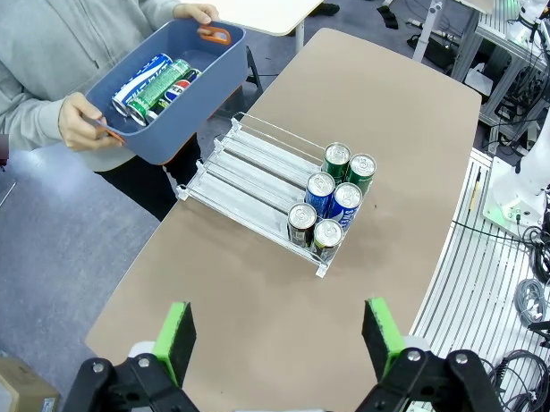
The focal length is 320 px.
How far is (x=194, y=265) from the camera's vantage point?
0.675 meters

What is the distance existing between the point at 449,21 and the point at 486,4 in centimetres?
150.0

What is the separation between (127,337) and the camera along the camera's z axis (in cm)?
60.9

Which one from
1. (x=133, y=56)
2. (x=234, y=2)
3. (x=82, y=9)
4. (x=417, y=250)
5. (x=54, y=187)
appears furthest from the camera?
(x=54, y=187)

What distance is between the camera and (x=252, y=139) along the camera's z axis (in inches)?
31.24

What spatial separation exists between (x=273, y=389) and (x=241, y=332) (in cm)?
13.3

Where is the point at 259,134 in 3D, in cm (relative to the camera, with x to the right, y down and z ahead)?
(-3.9, -18.3, 80.9)

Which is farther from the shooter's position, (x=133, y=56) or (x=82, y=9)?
(x=133, y=56)

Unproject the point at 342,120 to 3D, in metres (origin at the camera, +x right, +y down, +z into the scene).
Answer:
(0.177, -0.227, 0.820)

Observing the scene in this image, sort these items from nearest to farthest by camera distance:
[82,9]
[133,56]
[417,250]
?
[82,9] → [133,56] → [417,250]

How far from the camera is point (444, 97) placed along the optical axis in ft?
2.804

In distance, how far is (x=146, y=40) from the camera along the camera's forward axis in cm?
56.8

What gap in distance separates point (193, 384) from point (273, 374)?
164 millimetres

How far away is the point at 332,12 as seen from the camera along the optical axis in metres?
2.396

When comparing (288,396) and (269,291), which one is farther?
(269,291)

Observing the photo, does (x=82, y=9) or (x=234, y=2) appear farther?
(x=234, y=2)

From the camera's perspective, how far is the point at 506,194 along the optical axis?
789 millimetres

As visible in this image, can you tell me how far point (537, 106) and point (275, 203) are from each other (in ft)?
5.784

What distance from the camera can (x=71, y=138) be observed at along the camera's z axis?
0.449 meters

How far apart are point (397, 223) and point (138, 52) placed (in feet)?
2.218

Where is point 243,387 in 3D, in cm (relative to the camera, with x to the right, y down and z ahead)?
(-6.3, 35.9, 56.6)

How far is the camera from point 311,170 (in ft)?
2.468

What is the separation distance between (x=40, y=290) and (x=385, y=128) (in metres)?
1.979
